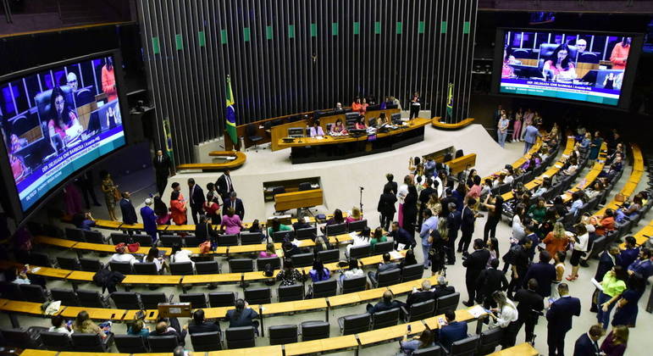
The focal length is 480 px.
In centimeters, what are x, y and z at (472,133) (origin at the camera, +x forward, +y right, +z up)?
(1744, 531, 162)

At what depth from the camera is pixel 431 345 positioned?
252 inches

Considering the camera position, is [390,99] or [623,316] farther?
[390,99]

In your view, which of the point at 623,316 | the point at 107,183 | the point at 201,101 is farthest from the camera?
the point at 201,101

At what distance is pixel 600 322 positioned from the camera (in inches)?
306

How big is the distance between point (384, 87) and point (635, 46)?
8766 mm

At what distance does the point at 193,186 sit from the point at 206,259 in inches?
108

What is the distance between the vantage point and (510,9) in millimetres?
18422

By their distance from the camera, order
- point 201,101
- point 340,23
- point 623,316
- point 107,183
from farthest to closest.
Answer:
point 340,23
point 201,101
point 107,183
point 623,316

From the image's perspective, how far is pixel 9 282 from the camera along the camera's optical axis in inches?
319

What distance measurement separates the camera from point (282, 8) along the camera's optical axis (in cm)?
1698

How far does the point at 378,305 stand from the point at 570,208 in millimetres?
6056

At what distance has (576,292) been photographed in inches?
345

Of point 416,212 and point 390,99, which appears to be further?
point 390,99

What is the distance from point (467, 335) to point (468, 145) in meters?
11.1

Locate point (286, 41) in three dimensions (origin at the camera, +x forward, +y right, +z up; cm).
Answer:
(1742, -145, 498)

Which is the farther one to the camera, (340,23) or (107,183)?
(340,23)

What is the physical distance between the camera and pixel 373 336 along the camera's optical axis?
693 cm

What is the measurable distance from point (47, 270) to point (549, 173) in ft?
41.1

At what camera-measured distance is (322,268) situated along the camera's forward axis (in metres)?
8.34

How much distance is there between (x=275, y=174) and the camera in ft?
44.8

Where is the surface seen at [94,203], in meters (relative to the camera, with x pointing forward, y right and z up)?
(13.73, -6.66, -0.72)

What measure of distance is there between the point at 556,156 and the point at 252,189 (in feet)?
35.2
